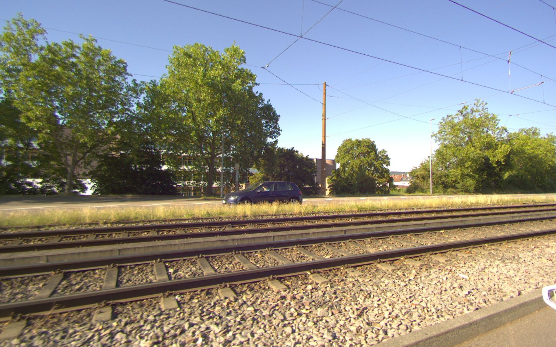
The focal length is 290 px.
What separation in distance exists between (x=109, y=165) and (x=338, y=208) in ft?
68.6

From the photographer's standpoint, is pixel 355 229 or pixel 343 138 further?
pixel 343 138

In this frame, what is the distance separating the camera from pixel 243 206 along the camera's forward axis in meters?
10.8

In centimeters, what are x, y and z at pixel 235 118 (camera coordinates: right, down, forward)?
(-407, -504, 2602)

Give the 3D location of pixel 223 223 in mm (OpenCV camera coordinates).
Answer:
(-1631, 1339, 8223)

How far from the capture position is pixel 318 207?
1178cm

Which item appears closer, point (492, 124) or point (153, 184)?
point (153, 184)

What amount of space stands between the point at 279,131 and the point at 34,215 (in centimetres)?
2366

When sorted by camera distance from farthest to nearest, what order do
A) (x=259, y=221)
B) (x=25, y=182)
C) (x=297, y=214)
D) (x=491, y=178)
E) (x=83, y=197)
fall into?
1. (x=491, y=178)
2. (x=25, y=182)
3. (x=83, y=197)
4. (x=297, y=214)
5. (x=259, y=221)

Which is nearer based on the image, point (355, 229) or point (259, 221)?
point (355, 229)

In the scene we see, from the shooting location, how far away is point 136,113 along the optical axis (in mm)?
27169

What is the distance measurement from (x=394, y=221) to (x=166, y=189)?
23.6 metres

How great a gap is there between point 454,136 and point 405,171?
8.94m

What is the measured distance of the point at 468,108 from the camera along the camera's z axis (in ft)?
147

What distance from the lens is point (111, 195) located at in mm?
22161

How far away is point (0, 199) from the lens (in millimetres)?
18076

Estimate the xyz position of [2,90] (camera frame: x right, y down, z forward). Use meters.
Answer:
(-20.19, -5.96, 20.72)

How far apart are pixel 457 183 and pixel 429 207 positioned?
121 feet

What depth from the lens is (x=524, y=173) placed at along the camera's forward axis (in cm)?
5911

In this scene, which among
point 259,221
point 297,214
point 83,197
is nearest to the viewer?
point 259,221

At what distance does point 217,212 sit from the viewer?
32.4 feet

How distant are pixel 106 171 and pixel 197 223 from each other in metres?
20.6

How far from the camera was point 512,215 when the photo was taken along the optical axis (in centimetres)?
1102
